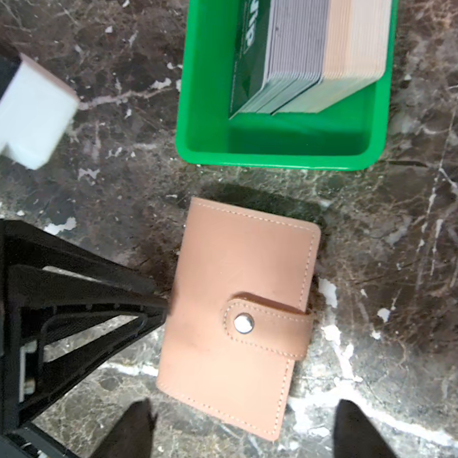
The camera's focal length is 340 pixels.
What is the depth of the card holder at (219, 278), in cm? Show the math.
True span ≈ 10.7 cm
Edges: (218, 418), (263, 212)
Apparent span = √((263 − 218)² + (418 − 212)²) = 211 px
Distance from the camera = focal length × true span / apparent span = 340 × 10.7 / 211 = 17.2 cm
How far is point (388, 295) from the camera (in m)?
0.17
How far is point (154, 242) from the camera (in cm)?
22.0
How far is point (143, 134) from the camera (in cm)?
22.5
